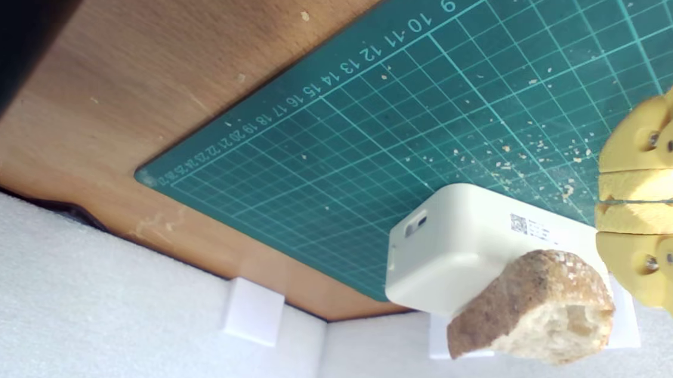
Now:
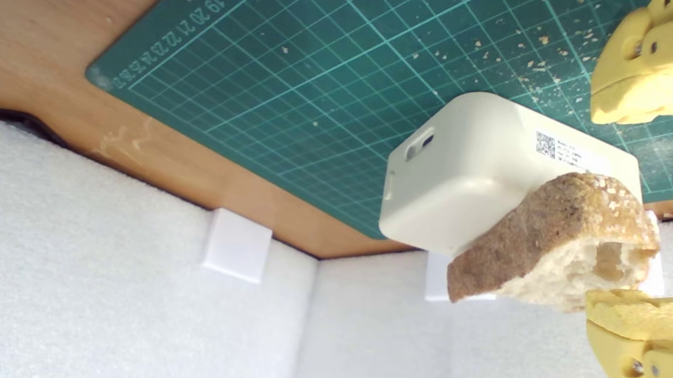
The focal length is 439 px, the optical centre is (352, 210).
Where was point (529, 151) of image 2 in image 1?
[505, 229]
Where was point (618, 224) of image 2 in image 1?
[576, 291]
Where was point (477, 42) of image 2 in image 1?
[455, 150]
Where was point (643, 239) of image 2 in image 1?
[599, 302]
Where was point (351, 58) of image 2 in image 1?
[357, 161]
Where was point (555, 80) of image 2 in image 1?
[520, 175]
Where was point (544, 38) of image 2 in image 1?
[506, 147]
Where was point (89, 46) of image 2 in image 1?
[142, 154]
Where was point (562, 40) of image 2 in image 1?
[521, 148]
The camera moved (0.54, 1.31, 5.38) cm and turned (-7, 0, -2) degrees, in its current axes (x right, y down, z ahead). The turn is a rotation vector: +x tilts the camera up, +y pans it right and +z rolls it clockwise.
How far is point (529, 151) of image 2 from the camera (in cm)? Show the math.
In image 1: (505, 229)
Lens distortion: small
Without the rotation = (505, 229) rotated by (7, 0, 2) degrees = (505, 181)
Disparity in y = 181 − 151 = 30 px
Pixels from centre = 181 − 210 = -29 px
Depth = (focal length × move down − pixels from centre × move ahead) ÷ disparity = (439 × 1.31 − (-29) × 5.38) ÷ 30 = (575.09 − (-156.02)) ÷ 30 = 731.11 ÷ 30 = 24.4 cm
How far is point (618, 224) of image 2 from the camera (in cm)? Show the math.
In image 1: (576, 291)
Lens distortion: small
Without the rotation = (576, 291) rotated by (7, 0, 2) degrees = (570, 244)
Disparity in x = 570 − 618 = -48 px
Pixels from centre = 570 − 352 = 218 px
Depth = (focal length × move right − pixels from centre × move ahead) ÷ disparity = (439 × 0.54 − 218 × 5.38) ÷ (-48) = (237.06 − 1172.84) ÷ (-48) = -935.78 ÷ (-48) = 19.5 cm
